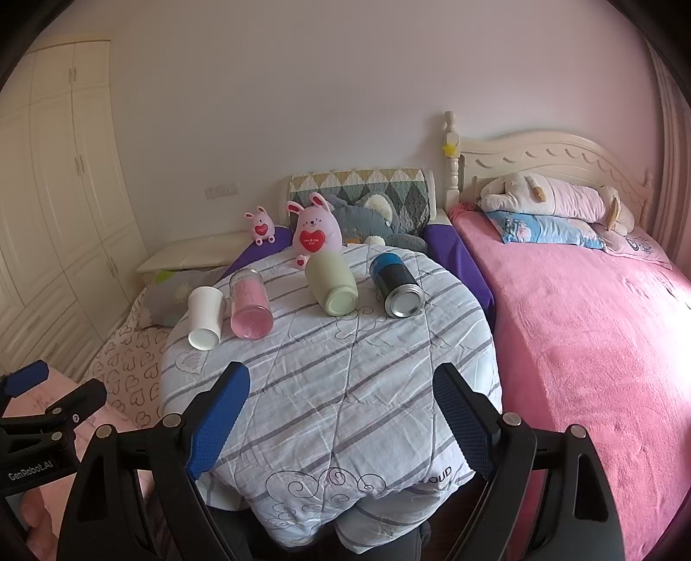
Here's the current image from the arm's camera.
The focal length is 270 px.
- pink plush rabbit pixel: column 312, row 230
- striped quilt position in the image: column 337, row 388
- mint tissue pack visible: No.
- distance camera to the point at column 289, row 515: 23.5 cm.
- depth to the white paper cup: 38.8 cm.
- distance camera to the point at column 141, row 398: 79.9 cm.
